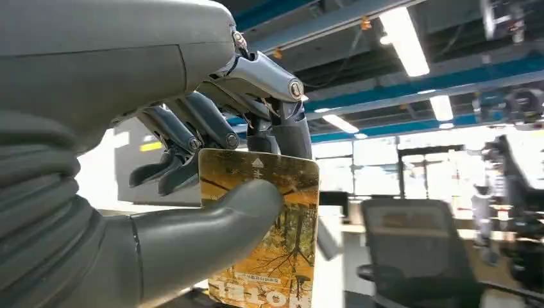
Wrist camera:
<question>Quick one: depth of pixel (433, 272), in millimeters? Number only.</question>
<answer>977</answer>
